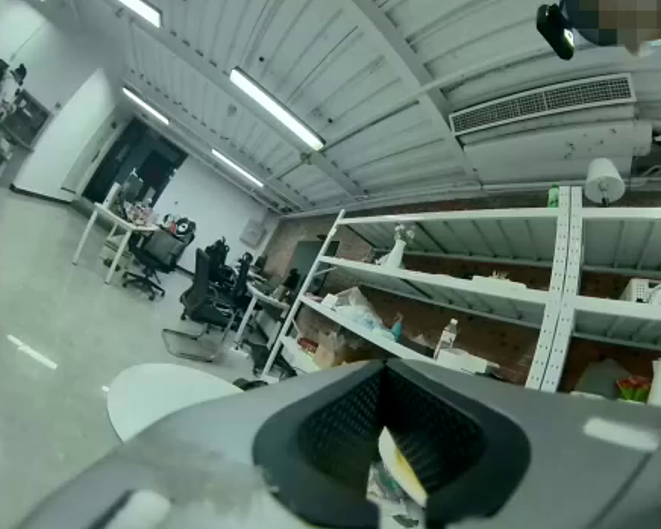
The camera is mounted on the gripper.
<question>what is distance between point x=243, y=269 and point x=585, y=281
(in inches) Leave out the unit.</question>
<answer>150.9</answer>
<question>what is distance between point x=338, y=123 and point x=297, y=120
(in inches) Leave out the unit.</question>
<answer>20.5</answer>
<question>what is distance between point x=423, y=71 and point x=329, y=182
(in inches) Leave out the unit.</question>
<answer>98.5</answer>
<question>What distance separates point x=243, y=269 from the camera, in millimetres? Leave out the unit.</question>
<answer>3456</answer>
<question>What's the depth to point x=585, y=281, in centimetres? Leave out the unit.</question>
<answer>86.1</answer>
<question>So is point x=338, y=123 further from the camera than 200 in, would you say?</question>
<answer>No</answer>
